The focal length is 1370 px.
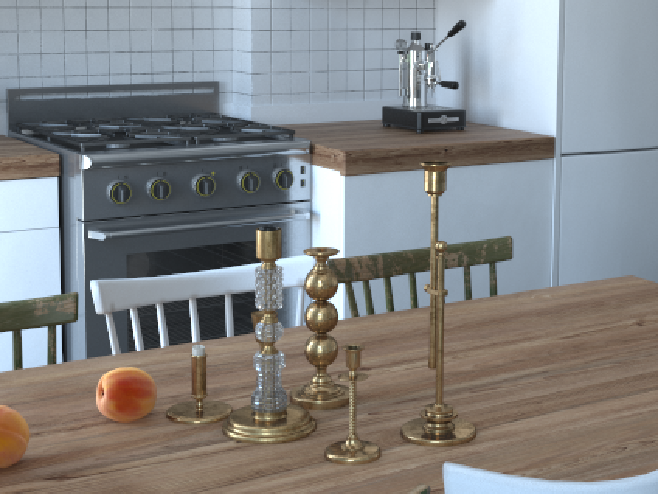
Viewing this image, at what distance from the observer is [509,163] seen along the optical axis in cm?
427

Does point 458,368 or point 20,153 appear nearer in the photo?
point 458,368

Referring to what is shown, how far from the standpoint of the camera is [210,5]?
4.59 meters

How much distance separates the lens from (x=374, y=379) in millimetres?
2340

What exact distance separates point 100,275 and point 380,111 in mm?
1359

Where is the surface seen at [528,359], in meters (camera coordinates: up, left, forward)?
(-0.20, -0.36, 2.44)

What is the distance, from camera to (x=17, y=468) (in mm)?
1966

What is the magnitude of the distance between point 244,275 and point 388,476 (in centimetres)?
90

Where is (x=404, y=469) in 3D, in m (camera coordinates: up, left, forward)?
(-0.31, -0.11, 1.92)

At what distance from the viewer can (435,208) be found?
2.01 m

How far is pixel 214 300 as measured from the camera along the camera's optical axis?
406 centimetres

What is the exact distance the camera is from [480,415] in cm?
214

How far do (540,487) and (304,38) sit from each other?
3229 mm

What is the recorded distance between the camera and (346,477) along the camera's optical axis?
74.7 inches

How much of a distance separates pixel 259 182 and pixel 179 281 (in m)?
1.39

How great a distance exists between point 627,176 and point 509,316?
1.90m

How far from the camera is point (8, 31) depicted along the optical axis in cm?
429

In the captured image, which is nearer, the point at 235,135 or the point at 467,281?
the point at 467,281

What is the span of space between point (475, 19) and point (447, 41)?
19 cm

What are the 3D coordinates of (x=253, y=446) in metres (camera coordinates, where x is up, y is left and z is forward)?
(-0.29, 0.11, 2.03)

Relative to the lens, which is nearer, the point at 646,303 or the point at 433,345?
the point at 433,345

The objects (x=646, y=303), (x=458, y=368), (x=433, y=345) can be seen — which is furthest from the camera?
(x=646, y=303)

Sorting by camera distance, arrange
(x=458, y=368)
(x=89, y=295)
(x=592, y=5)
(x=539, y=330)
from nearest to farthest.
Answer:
(x=458, y=368), (x=539, y=330), (x=89, y=295), (x=592, y=5)
